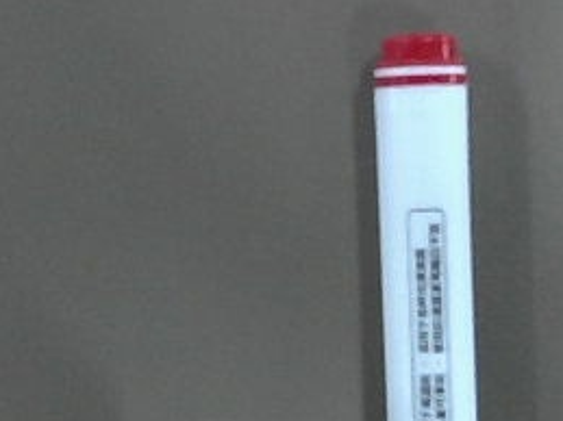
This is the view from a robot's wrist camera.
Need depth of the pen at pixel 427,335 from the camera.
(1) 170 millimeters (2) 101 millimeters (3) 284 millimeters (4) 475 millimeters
1

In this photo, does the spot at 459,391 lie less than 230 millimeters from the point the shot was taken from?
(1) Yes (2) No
1

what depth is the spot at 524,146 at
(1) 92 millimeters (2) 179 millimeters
2

